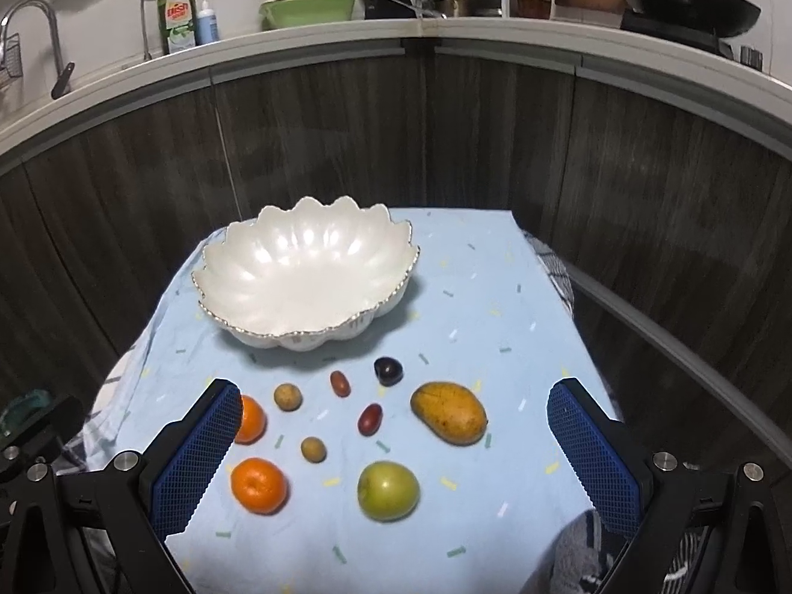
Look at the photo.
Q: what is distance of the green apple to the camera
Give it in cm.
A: 23.5 centimeters.
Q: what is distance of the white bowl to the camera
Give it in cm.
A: 50.3 centimeters.
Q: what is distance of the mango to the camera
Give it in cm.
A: 29.8 centimeters.
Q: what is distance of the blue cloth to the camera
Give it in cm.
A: 43.3 centimeters.
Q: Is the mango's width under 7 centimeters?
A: Yes.
